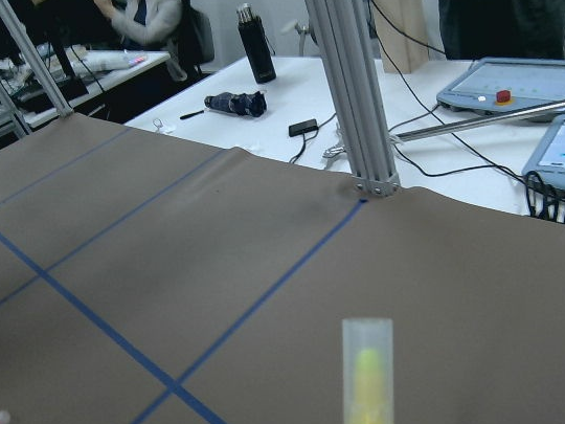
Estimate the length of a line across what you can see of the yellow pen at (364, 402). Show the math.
Real size ~ 1.7 cm
Endpoints: (344, 403), (392, 402)
Apparent size = sqrt((392 - 344)**2 + (403 - 402)**2) = 48 px
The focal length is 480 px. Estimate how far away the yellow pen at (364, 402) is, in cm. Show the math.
Depth = focal length * real size / apparent size = 480 * 1.7 / 48 = 17.0 cm
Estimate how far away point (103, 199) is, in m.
1.029
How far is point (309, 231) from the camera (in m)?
0.748
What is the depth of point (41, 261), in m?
0.887
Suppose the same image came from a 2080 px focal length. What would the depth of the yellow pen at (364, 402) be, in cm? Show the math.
Depth = focal length * real size / apparent size = 2080 * 1.7 / 48 = 73.7 cm
